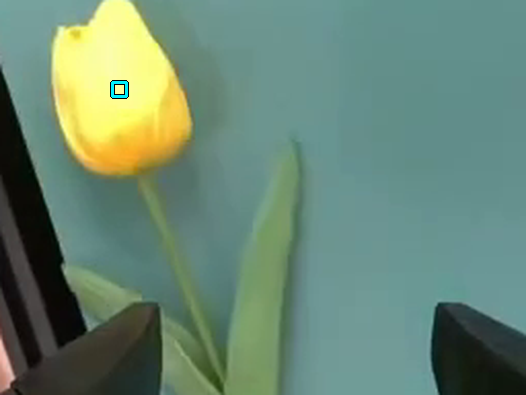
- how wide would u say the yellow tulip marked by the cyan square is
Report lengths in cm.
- 3.9 cm
